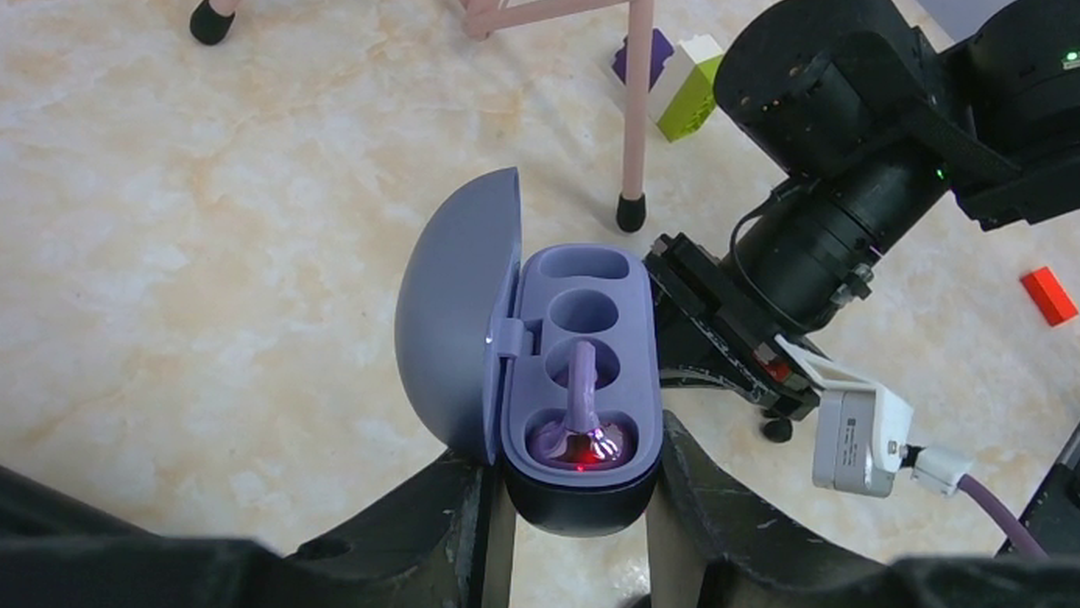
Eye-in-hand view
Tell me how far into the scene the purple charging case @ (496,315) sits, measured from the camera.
10.6 cm
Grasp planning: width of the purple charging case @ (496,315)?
5.2 cm
